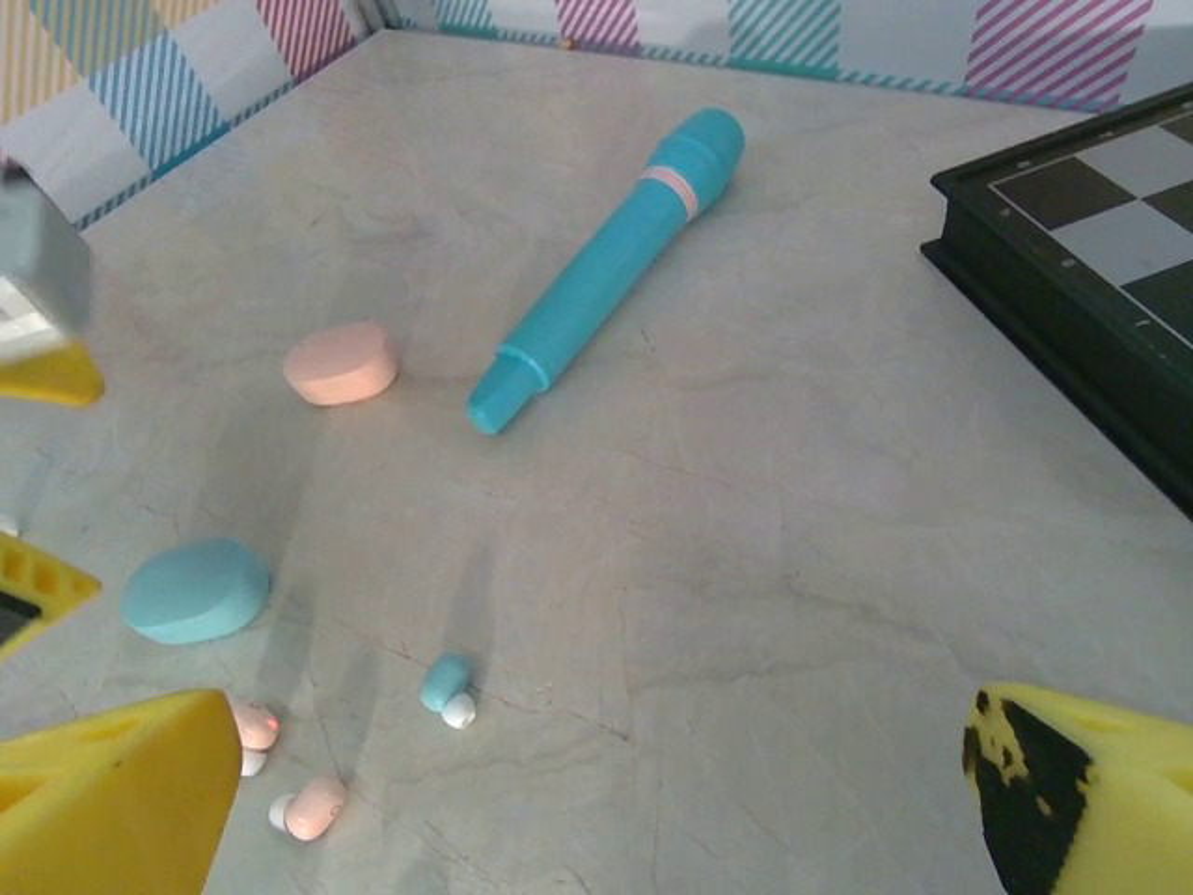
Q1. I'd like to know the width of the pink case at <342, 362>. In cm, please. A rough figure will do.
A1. Maybe 6 centimetres.

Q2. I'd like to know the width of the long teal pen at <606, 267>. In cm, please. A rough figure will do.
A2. Maybe 3 centimetres.

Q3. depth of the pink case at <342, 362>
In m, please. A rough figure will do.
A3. The camera is 0.38 metres from the pink case at <342, 362>.

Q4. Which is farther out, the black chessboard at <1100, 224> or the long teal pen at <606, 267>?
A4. The more distant is the long teal pen.

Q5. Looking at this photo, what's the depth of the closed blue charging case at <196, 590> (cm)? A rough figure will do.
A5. Looks like 31 centimetres.

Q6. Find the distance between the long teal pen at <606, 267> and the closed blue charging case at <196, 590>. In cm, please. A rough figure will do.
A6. About 24 centimetres.

